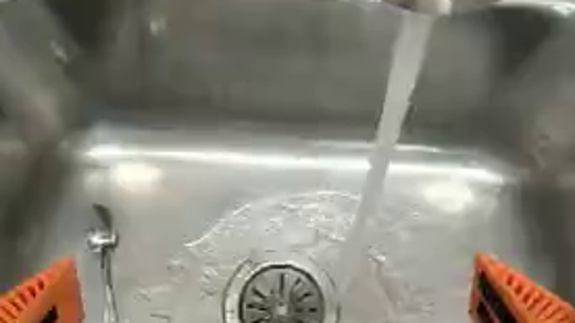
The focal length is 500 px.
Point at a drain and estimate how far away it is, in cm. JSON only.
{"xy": [282, 313], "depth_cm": 49.7}
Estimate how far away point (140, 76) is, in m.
0.48
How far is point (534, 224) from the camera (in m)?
0.49
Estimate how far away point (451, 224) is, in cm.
51.5
